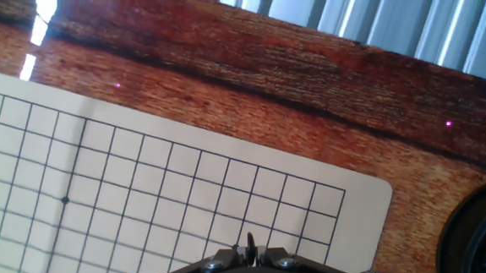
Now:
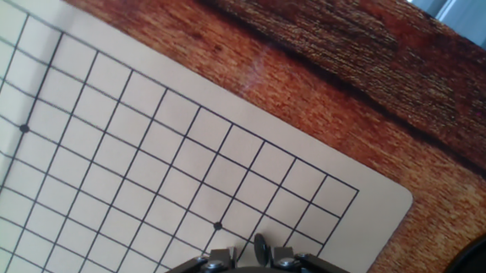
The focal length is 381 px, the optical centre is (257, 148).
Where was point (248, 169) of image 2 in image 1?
[251, 193]
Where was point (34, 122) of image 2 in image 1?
[72, 193]
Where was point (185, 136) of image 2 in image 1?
[194, 177]
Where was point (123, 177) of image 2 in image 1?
[150, 223]
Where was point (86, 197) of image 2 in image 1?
[122, 248]
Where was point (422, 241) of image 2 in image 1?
[412, 223]
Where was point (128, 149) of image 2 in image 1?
[151, 198]
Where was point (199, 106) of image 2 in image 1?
[201, 151]
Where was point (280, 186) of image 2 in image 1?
[279, 201]
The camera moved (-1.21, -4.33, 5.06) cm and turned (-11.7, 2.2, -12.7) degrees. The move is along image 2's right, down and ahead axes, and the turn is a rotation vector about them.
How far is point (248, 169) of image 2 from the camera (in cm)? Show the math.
In image 1: (251, 193)
Lens distortion: small
With the camera's turn undone = (251, 193) rotated by (11.7, -2.2, 12.7) degrees = (235, 111)
Disparity in y = 111 - 169 = -58 px
Pixels from centre = 111 - 148 = -37 px
Depth = (focal length * move down - pixels from centre * move ahead) / disparity = (381 * (-4.33) - (-37) * 5.06) / (-58) = (-1649.73 - (-187.22)) / (-58) = -1462.51 / (-58) = 25.2 cm
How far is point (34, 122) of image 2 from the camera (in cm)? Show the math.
In image 1: (72, 193)
Lens distortion: small
With the camera's turn undone = (72, 193) rotated by (11.7, -2.2, 12.7) degrees = (55, 71)
Disparity in y = 71 - 122 = -51 px
Pixels from centre = 71 - 148 = -77 px
Depth = (focal length * move down - pixels from centre * move ahead) / disparity = (381 * (-4.33) - (-77) * 5.06) / (-51) = (-1649.73 - (-389.62)) / (-51) = -1260.11 / (-51) = 24.7 cm
